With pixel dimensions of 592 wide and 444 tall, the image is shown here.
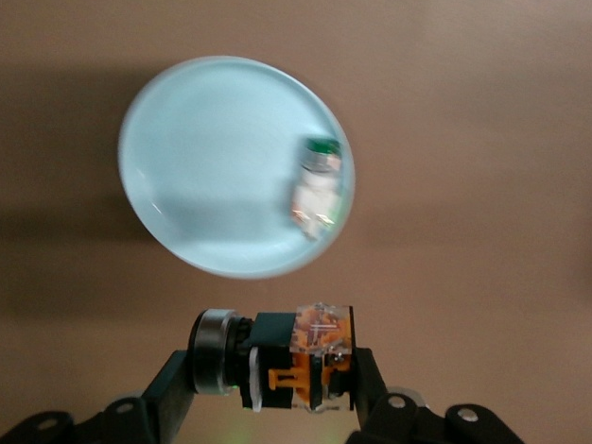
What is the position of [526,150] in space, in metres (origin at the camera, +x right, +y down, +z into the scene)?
(0.187, -0.058, 0.295)

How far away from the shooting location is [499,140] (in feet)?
0.958

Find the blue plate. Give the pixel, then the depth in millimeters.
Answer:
(217, 184), 314 millimeters

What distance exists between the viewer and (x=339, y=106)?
0.930ft

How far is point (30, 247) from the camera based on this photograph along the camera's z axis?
1.158ft

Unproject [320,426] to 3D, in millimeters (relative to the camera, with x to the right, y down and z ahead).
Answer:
(31, 267, 472)

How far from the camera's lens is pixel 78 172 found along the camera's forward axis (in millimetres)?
315

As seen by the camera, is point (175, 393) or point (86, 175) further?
point (86, 175)

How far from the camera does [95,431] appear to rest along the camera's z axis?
0.105 metres

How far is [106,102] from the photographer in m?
0.287

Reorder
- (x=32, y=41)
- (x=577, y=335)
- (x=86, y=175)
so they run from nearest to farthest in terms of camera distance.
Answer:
(x=32, y=41) < (x=86, y=175) < (x=577, y=335)

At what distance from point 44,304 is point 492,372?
1.647ft

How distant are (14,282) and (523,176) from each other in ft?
1.629

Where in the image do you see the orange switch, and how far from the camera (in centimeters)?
(298,368), 13.7 centimeters

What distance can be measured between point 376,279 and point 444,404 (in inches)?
8.50

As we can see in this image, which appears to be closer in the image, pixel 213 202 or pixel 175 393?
pixel 175 393

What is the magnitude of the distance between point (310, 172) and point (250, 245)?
0.100 m

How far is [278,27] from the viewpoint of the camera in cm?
26.0

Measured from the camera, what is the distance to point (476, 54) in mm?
264
